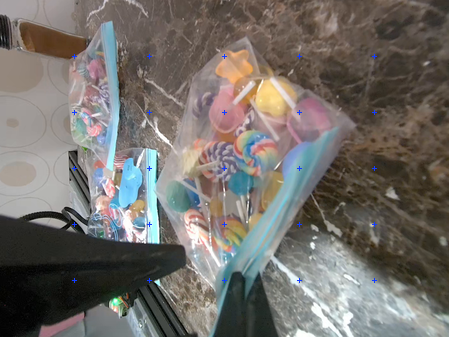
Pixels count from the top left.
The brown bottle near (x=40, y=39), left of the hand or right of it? Left
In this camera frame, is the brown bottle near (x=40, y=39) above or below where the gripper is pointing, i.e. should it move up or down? Up
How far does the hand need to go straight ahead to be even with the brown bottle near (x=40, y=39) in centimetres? 29.2 cm
